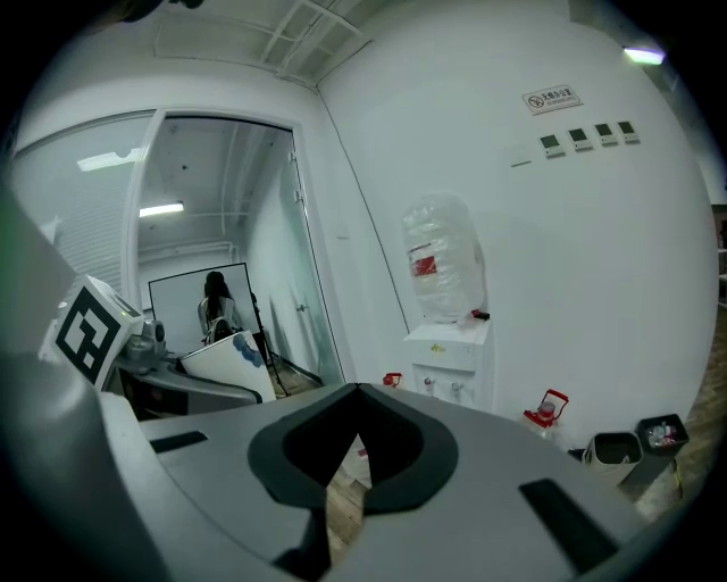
1. Say which is more distant from the camera: the dispenser @ (452,360) or the spot at pixel (287,354). Answer in JSON.
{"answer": "spot at pixel (287,354)"}
2. Is the distance from the camera to the spot at pixel (448,325) smaller than the distance from the camera to the spot at pixel (385,201)? Answer in JSON.
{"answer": true}
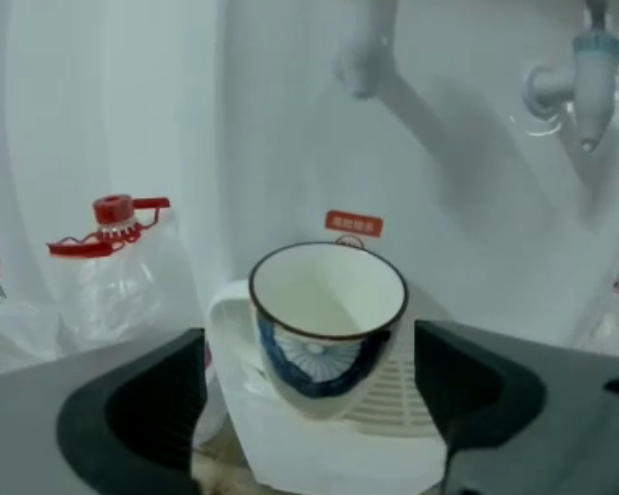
3. Say which is more distant from the camera: the spot at pixel (105,147) or the spot at pixel (502,76). Answer in JSON.
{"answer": "spot at pixel (105,147)"}
4. Is the distance from the camera to the spot at pixel (89,194) smaller than the distance from the camera to the spot at pixel (371,160)? Answer in JSON.
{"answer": false}
